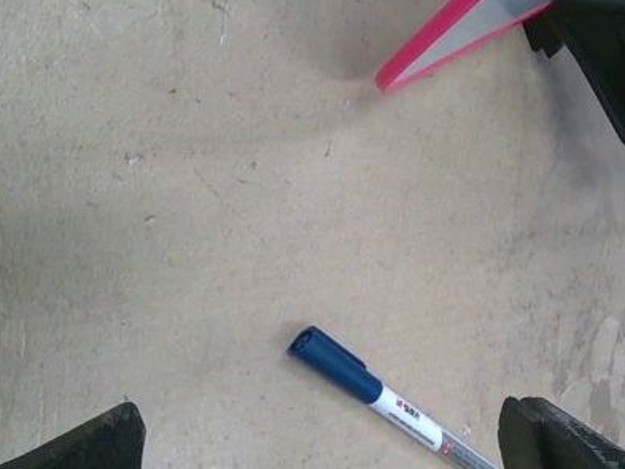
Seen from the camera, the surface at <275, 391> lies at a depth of 24.0 cm.
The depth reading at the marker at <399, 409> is 26.4 cm.
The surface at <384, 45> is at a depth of 28.4 cm.
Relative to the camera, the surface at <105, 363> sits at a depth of 20.4 cm.
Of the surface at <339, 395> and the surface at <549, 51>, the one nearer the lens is the surface at <339, 395>.
